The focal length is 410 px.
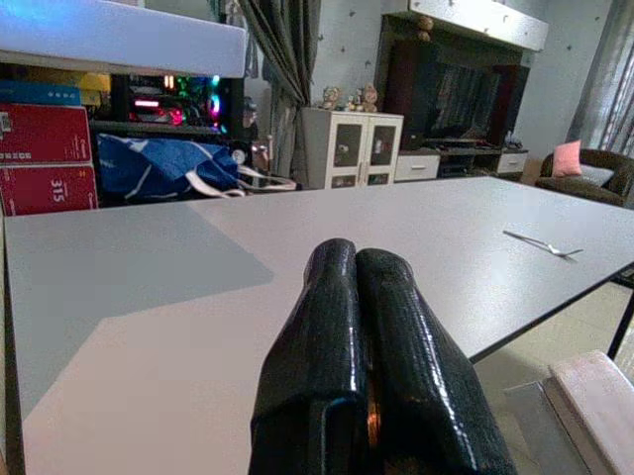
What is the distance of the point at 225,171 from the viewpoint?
1.147 m

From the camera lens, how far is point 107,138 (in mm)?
912

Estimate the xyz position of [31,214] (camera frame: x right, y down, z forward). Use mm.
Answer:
(-549, -44, 763)

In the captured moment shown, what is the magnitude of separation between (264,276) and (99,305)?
8.67 inches

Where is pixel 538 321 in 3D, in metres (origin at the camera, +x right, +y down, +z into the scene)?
(0.311, 0.120, 0.570)

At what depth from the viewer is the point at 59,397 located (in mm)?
350

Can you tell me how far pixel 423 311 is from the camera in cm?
7.2

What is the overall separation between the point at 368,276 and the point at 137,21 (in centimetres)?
28.8

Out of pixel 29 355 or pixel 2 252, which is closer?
pixel 29 355

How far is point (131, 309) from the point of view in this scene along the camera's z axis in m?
0.486

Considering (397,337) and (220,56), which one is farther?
(220,56)

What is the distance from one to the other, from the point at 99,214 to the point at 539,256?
35.01 inches

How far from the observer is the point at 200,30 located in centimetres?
30.3

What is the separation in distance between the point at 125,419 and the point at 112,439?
21 millimetres

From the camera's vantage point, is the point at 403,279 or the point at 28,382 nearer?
the point at 403,279

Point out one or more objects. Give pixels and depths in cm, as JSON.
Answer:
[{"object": "fork", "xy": [550, 247], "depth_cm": 87.6}]

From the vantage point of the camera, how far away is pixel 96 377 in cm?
37.5

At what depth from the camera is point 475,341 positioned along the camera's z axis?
0.498 meters
